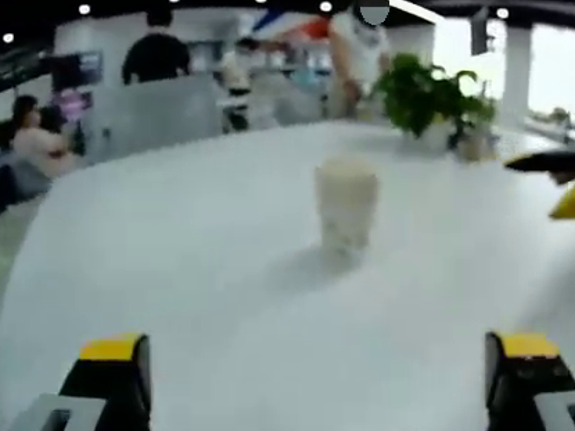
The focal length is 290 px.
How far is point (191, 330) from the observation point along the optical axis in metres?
0.255

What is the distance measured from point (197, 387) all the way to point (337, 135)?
1009mm

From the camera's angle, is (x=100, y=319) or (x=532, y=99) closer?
(x=100, y=319)

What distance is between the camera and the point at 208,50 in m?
4.461

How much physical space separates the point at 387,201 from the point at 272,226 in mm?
211

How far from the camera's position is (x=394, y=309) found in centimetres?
26.8

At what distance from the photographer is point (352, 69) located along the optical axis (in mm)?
1440

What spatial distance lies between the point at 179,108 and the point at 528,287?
116.0 cm

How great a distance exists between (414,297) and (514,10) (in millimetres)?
6219

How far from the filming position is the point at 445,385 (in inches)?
7.09

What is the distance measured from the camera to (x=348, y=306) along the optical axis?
0.278m

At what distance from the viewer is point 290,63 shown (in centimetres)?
498.1

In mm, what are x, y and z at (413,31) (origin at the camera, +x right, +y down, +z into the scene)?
(2677, -4041, 5112)

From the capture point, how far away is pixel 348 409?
0.177 metres

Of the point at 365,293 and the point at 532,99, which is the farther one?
the point at 532,99

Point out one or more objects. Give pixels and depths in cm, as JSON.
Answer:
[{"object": "white table", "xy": [252, 329], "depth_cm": 25.8}]

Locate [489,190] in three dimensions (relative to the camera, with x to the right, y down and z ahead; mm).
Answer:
(444, -55, 541)

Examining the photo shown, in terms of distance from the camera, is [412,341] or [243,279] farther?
[243,279]
